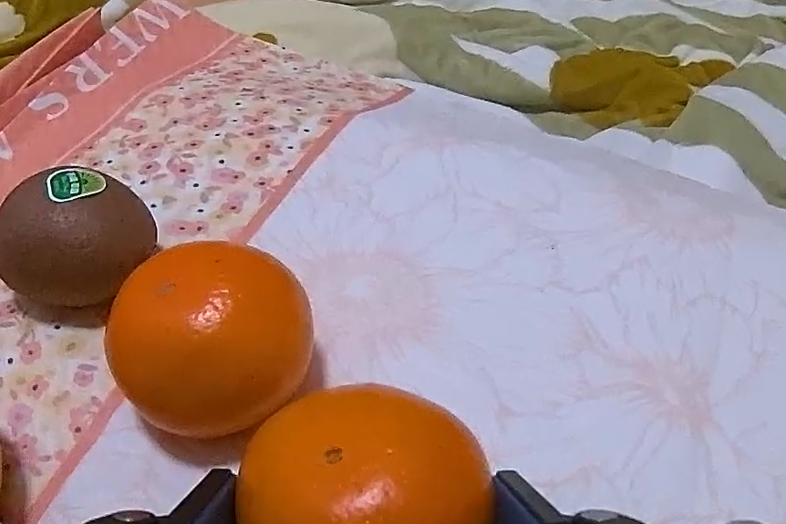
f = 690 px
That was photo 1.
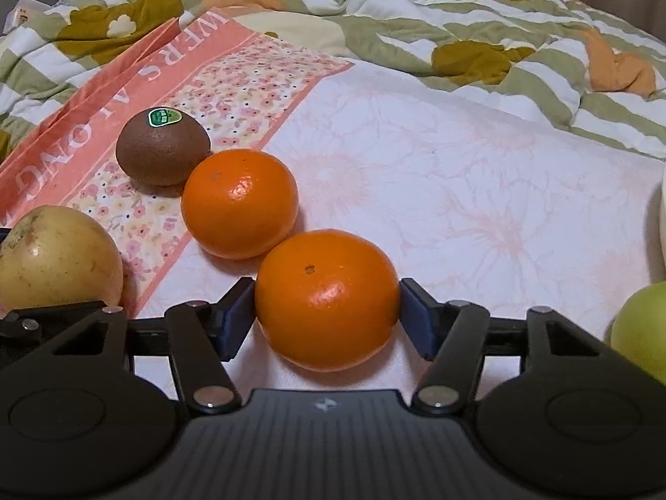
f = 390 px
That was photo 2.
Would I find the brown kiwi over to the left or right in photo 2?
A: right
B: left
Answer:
B
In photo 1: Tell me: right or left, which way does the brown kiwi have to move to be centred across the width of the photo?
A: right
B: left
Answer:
A
